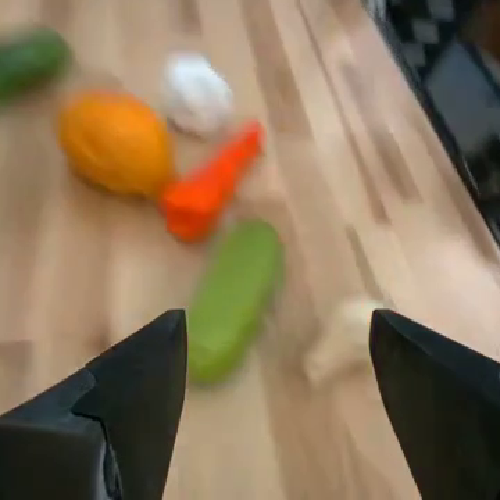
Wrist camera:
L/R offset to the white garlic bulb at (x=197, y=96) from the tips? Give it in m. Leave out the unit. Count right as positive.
-0.043

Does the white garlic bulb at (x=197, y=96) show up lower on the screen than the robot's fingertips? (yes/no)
No

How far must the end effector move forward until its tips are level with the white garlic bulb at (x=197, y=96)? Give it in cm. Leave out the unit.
28.0

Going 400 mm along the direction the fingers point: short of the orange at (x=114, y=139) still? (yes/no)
No

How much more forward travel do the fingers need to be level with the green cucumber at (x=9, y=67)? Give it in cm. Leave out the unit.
27.1

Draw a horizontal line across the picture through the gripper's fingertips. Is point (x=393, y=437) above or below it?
Below

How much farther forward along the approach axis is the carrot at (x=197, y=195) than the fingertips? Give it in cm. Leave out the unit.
19.8

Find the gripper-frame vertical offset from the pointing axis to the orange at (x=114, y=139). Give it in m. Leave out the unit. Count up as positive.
0.026

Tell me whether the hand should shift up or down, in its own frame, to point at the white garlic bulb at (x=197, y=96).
up

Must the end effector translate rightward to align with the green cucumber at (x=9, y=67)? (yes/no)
No

